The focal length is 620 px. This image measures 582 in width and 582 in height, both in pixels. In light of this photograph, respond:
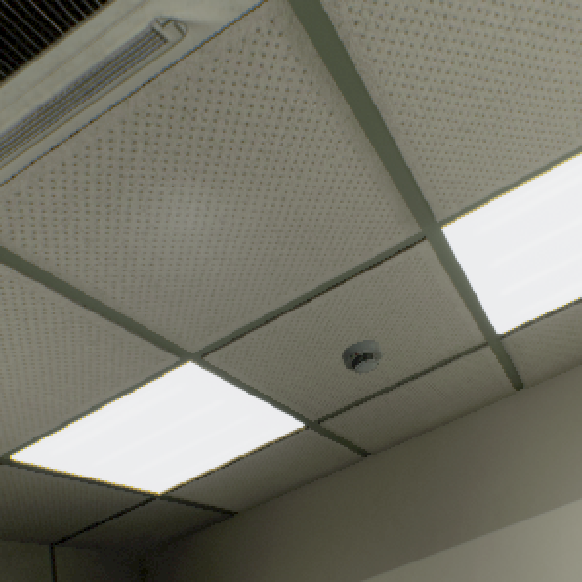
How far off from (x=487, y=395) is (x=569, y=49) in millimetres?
2179

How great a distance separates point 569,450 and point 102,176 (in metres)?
2.79

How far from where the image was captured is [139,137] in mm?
1575

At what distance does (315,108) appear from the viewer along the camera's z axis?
1.62 meters

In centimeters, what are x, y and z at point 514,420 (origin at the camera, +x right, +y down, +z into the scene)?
(130, 76, 345)

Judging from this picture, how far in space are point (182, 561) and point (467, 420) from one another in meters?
2.16

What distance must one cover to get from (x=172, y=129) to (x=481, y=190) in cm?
98

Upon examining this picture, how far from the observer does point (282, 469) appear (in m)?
3.58

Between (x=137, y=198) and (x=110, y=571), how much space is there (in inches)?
122

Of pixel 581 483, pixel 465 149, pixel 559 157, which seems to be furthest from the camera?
pixel 581 483

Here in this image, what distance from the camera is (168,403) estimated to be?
8.59 feet

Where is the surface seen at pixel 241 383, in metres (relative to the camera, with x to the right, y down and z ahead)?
(-0.21, 0.41, 2.66)

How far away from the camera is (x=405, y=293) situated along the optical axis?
7.81 ft

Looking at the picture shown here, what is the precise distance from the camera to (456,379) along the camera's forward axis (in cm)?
315

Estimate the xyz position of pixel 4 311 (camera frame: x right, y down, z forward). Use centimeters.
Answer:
(-84, 8, 194)

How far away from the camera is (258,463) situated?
3.41m

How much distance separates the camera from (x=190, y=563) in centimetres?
406

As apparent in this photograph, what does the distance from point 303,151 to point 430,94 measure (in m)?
0.35

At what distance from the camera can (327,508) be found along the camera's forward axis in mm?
3764

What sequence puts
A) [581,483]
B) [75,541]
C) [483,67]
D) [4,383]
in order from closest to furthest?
[483,67] < [4,383] < [581,483] < [75,541]

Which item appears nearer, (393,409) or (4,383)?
(4,383)

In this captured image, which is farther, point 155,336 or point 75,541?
point 75,541

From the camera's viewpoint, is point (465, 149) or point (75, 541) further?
point (75, 541)
